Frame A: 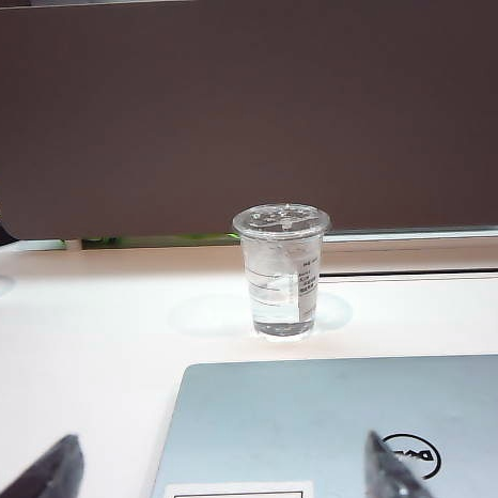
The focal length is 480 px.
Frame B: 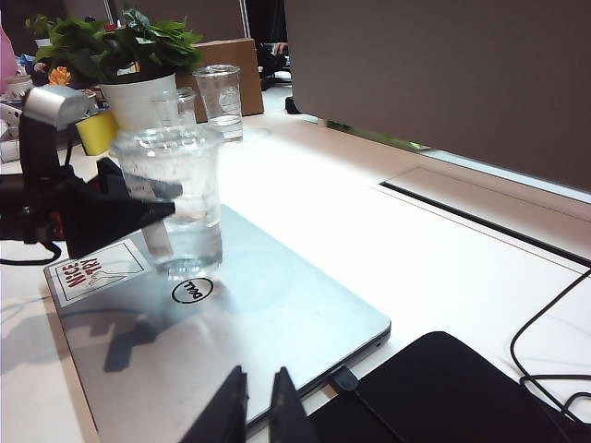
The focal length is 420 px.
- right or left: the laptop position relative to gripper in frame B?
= left
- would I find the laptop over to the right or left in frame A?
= right
